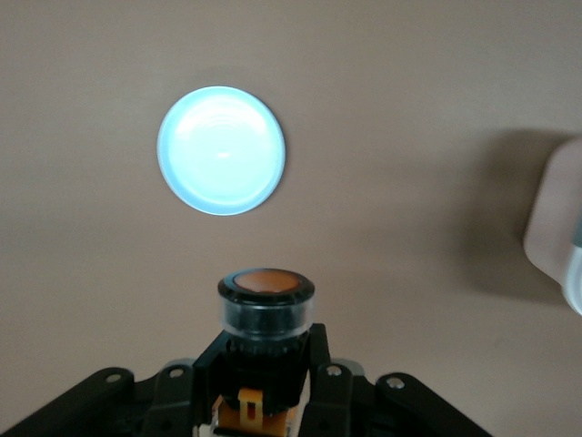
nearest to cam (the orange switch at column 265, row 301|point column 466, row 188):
the orange switch at column 265, row 301
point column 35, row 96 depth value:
53 centimeters
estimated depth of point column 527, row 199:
52 centimeters
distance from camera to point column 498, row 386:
59 centimeters
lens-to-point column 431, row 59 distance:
48 centimeters
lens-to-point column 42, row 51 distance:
51 centimeters
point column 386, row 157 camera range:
52 centimeters
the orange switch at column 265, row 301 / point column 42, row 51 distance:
60 centimeters
